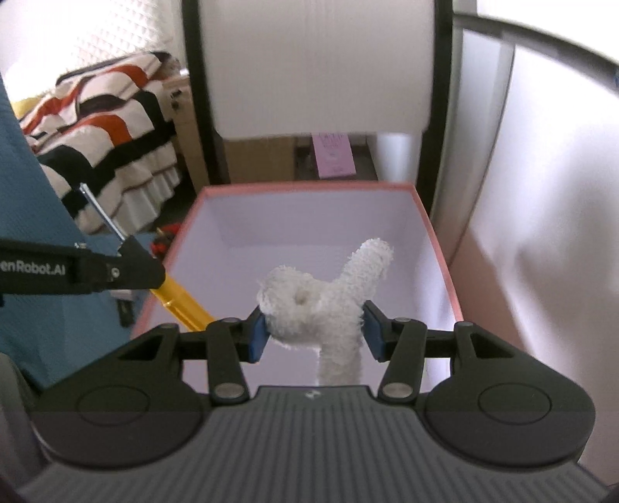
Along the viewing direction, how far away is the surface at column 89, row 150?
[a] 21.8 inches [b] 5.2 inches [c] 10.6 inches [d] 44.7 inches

[a] 21.8 inches

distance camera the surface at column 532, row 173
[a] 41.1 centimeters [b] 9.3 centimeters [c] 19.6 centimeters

[c] 19.6 centimeters

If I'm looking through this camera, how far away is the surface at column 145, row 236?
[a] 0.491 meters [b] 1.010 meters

[a] 0.491 meters

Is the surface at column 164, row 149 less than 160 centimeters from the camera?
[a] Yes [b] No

[a] Yes

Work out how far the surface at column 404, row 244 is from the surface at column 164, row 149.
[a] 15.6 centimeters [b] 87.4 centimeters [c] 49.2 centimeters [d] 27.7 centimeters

[b] 87.4 centimeters

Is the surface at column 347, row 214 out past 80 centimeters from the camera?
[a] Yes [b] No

[b] No

